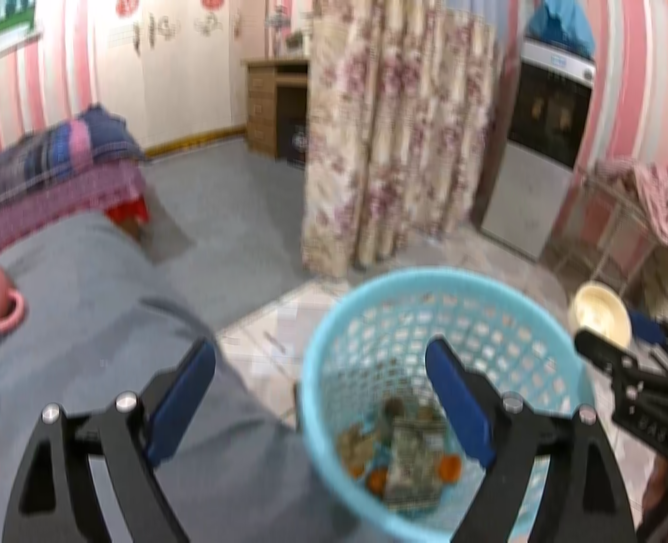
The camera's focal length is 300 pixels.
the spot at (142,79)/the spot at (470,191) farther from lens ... The spot at (142,79)
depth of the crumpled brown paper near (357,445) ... 33.4 centimetres
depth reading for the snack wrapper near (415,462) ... 30.5 centimetres
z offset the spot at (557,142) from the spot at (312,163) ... 19.4 centimetres
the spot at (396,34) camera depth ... 56.6 centimetres
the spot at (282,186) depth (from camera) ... 162.8 centimetres
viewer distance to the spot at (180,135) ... 211.8 centimetres
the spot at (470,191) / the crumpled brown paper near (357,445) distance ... 116.6 centimetres
